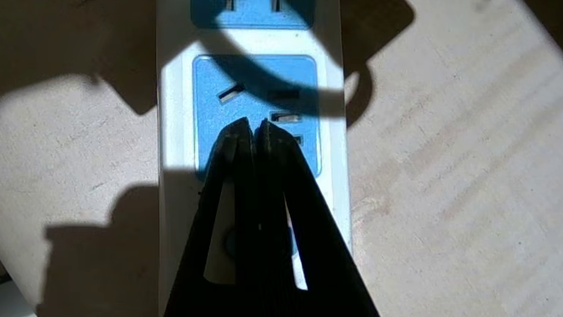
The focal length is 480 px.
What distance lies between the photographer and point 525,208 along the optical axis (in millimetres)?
190

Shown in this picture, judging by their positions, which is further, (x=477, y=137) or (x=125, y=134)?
(x=477, y=137)

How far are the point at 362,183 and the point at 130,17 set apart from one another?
102 mm

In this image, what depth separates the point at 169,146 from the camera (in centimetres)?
13.2

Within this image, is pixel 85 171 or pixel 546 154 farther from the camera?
pixel 546 154

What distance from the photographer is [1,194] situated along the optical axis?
0.471ft

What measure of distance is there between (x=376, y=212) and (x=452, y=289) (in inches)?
1.50

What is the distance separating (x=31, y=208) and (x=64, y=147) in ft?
0.07

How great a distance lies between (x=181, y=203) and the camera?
13.1 centimetres

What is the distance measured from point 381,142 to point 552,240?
73mm

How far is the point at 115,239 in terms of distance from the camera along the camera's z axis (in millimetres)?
151

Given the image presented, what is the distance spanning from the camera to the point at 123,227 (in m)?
0.15

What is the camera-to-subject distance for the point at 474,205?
7.30 inches

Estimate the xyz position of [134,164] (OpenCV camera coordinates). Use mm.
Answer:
(-50, 2, 155)

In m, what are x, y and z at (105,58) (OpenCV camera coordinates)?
(-0.061, -0.034, 0.156)

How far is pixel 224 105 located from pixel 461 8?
0.11 meters

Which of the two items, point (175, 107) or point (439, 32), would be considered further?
point (439, 32)

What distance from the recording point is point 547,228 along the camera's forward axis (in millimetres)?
191

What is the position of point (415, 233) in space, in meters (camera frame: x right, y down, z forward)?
(0.047, 0.027, 0.179)

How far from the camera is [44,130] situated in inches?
5.84

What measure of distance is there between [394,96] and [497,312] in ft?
0.28
